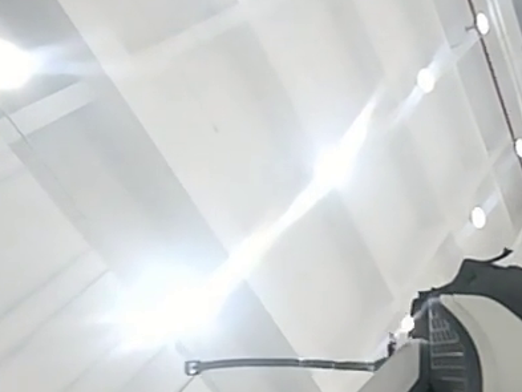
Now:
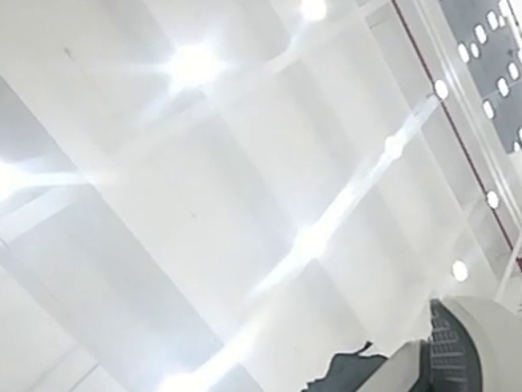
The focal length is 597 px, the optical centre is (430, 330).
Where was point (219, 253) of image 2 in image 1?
[239, 170]
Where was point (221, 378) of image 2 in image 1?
[228, 296]
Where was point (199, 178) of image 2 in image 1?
[225, 90]
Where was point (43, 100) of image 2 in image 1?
out of view
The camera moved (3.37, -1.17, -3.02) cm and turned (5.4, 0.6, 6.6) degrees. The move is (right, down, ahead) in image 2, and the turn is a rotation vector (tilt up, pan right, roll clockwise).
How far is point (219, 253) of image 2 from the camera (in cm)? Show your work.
In image 1: (239, 170)
Lens distortion: small
With the camera's turn undone = (239, 170) rotated by (-5.4, -0.6, -6.6) degrees = (222, 251)
Parallax in x = 222 − 219 = 3 px, too small to triangulate
Estimated depth ≈ 558.9 cm
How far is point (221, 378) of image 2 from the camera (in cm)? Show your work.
In image 1: (228, 296)
Lens distortion: small
With the camera's turn undone = (228, 296) rotated by (-5.4, -0.6, -6.6) degrees = (221, 376)
Parallax in y = 376 − 378 = -2 px, too small to triangulate
Estimated depth ≈ 557.7 cm
